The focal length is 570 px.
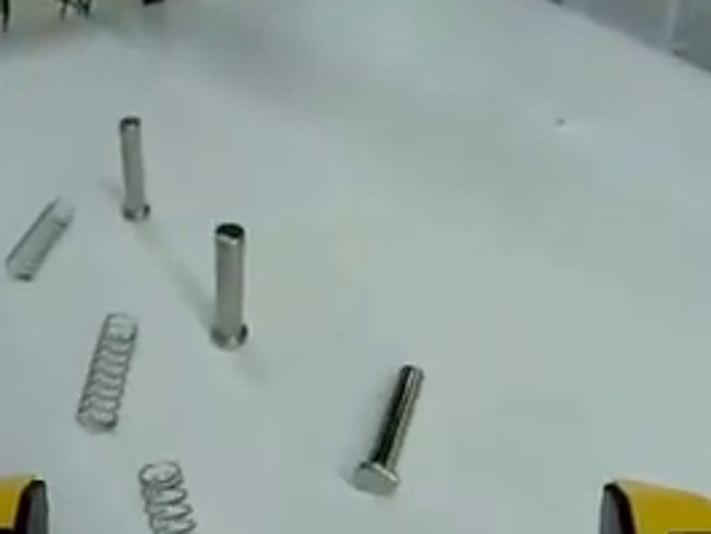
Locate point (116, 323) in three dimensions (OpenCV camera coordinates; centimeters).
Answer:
(-10.8, 2.6, 24.2)

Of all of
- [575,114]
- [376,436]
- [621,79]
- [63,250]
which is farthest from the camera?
[621,79]

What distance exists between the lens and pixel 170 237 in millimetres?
295

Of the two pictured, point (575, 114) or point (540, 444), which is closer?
point (540, 444)

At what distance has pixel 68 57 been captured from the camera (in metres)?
0.48

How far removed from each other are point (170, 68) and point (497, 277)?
0.35 m

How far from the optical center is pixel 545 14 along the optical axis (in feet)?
3.07

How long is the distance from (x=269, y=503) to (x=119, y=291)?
5.14 inches

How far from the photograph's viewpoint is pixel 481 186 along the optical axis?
38.6 cm

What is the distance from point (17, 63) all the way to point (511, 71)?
21.03 inches

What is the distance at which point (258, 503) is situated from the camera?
0.19 m

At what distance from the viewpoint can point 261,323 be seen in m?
0.26

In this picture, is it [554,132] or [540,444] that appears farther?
[554,132]

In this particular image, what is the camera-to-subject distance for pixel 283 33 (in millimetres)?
600

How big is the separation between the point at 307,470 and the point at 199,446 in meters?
0.04

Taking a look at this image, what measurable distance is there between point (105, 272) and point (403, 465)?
171mm

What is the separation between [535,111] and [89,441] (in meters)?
0.48

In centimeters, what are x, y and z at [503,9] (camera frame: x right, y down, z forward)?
(26.3, -44.0, 89.0)

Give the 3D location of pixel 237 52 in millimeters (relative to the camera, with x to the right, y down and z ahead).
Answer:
(-115, -214, 531)

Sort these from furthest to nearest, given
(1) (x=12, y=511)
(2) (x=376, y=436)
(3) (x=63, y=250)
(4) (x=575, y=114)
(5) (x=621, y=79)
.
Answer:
1. (5) (x=621, y=79)
2. (4) (x=575, y=114)
3. (3) (x=63, y=250)
4. (2) (x=376, y=436)
5. (1) (x=12, y=511)

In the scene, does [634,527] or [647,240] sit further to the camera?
[647,240]

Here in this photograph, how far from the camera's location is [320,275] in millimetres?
290

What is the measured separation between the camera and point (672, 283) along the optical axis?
0.33 m
